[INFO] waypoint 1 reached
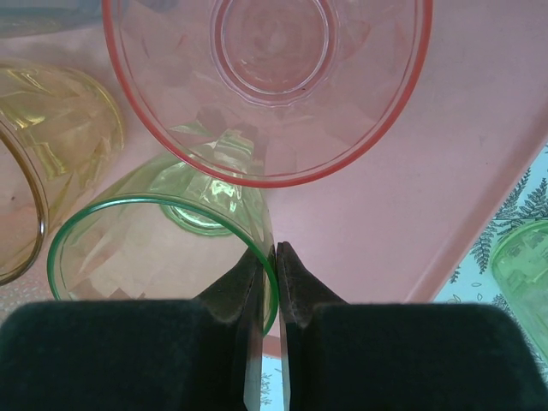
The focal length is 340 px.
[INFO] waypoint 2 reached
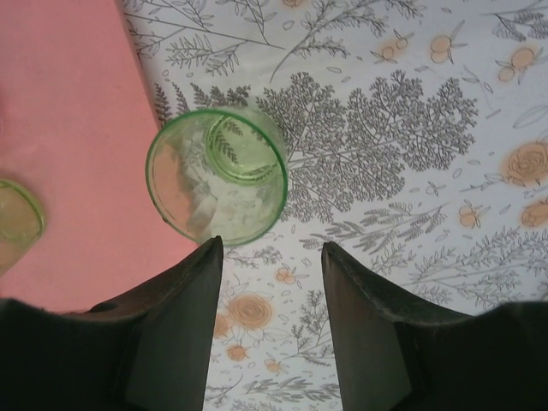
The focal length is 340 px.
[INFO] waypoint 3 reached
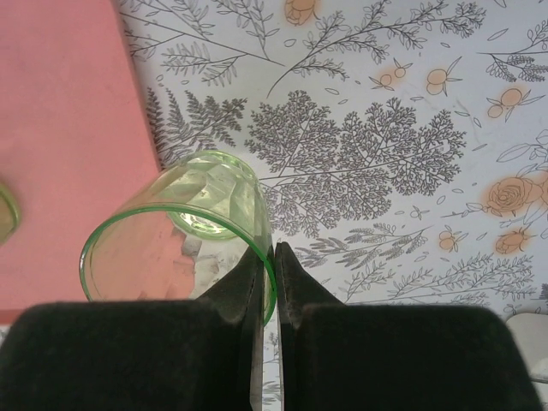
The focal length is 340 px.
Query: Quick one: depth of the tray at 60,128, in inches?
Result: 9.3 in
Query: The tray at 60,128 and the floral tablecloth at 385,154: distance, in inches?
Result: 8.9 in
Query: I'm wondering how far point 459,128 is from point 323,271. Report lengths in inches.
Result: 5.6 in
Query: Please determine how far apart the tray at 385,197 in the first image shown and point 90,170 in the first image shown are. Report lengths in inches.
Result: 6.2 in
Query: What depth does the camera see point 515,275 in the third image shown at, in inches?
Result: 10.2 in
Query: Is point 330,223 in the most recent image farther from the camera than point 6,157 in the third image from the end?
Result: yes
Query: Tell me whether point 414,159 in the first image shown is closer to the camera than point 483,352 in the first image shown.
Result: no
